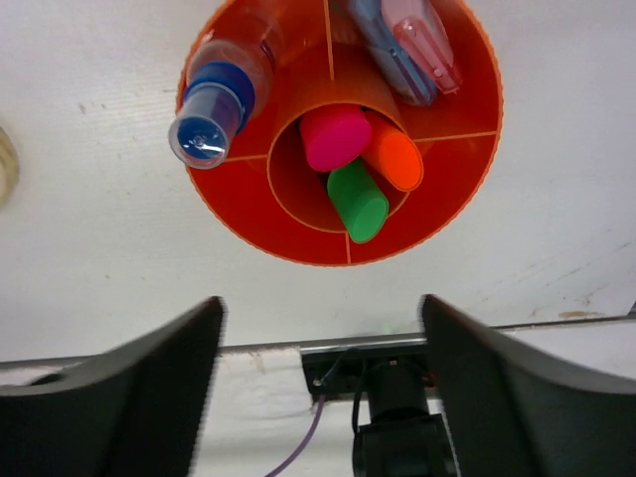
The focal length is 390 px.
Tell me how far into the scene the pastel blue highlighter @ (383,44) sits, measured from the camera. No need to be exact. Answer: 7 in
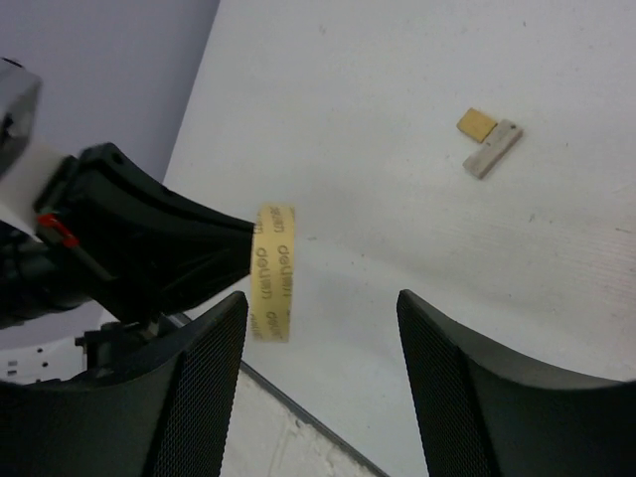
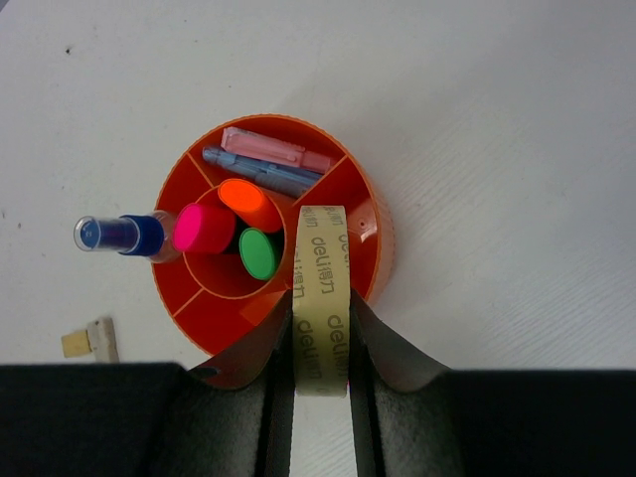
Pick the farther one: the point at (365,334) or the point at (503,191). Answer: the point at (503,191)
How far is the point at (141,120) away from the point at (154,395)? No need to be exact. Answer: 16 in
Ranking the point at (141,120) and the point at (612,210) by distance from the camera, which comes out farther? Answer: the point at (141,120)
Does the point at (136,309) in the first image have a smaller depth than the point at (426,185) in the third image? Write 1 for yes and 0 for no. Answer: 0
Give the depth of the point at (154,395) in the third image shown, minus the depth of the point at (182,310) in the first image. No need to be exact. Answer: -14 in
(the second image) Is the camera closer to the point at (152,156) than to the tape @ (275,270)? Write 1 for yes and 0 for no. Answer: 0
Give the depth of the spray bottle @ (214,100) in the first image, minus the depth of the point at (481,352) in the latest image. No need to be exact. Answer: -6 in
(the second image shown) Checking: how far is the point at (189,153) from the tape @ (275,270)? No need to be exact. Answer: 23 in
